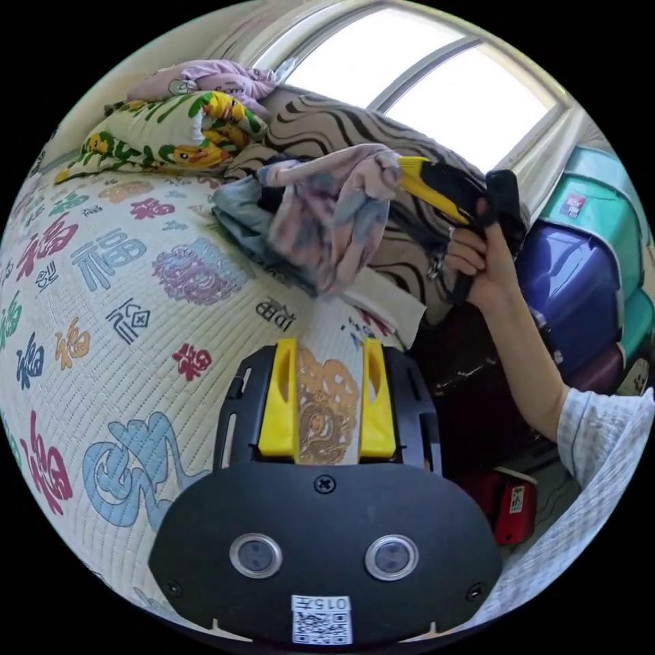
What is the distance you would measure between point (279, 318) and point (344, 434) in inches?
8.46

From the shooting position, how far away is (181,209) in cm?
33.6

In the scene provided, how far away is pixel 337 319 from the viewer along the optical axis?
16.39 inches

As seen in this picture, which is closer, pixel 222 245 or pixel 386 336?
pixel 222 245

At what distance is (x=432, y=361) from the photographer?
1.767ft

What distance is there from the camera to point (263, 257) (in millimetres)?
355

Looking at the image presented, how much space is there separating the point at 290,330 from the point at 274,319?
0.033 metres

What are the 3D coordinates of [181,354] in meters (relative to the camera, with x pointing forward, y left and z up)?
(0.196, 0.186, -0.026)

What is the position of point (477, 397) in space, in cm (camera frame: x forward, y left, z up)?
(37.4, -36.5, -15.6)

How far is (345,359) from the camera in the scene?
0.357 meters

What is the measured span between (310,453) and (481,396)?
422mm

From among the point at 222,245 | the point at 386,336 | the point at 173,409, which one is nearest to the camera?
the point at 173,409

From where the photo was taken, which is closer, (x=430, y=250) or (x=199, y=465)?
(x=199, y=465)

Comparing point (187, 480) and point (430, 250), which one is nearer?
point (187, 480)

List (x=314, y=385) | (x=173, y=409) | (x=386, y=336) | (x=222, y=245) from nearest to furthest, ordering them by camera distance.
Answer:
(x=173, y=409) < (x=314, y=385) < (x=222, y=245) < (x=386, y=336)

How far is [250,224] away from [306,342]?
0.284 meters

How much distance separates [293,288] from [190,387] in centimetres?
27.8

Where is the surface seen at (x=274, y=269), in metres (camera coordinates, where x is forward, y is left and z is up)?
(0.395, 0.121, 0.140)

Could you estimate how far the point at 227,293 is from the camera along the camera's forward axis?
29.0 centimetres

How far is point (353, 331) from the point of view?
42.4 cm

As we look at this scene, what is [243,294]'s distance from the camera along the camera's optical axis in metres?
0.310

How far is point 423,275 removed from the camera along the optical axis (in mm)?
573

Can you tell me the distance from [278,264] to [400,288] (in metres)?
0.395
